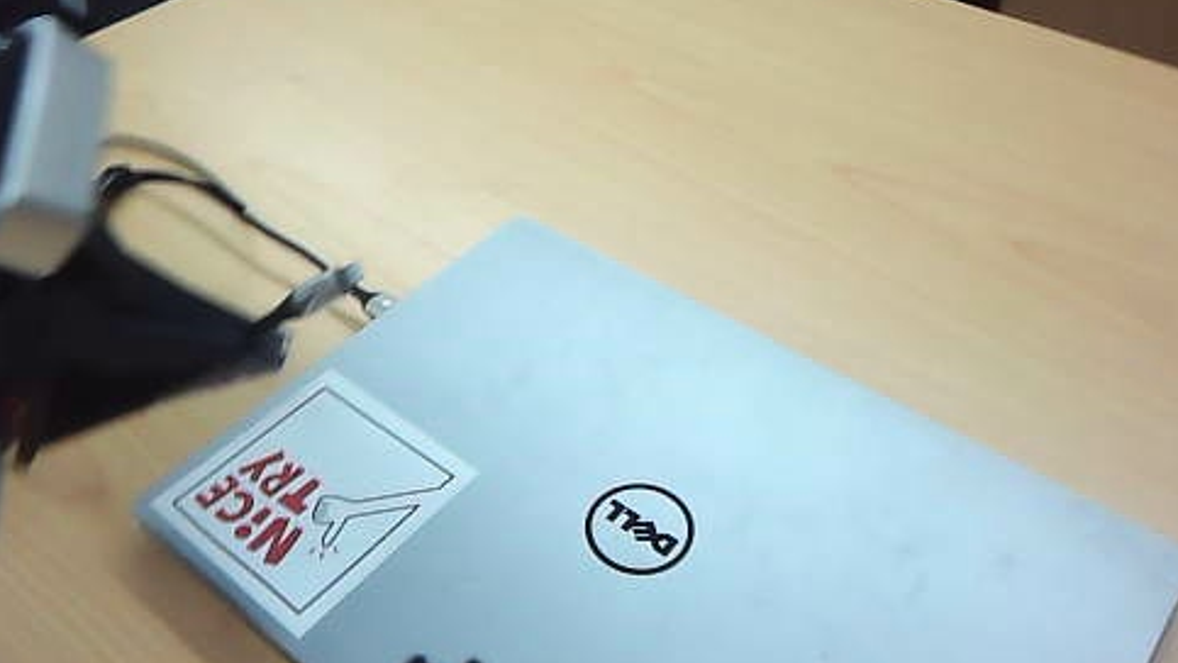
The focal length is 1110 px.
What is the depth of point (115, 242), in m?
0.37
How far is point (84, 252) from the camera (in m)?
0.36
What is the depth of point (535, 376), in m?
0.47
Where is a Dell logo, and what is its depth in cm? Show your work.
Location: (640, 530)
Edges: (586, 528), (693, 528)
Size in the image = 693 - 586 = 107 px
Actual size ≈ 4.0 cm
Distance = focal length · actual size / size in the image = 1110 · 4.0 / 107 = 41.5 cm
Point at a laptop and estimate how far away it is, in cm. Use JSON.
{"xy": [779, 622], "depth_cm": 38.0}
